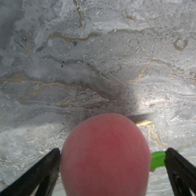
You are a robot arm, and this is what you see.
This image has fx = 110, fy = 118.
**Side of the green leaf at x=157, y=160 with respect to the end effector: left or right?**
right

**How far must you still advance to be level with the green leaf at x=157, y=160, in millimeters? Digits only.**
34

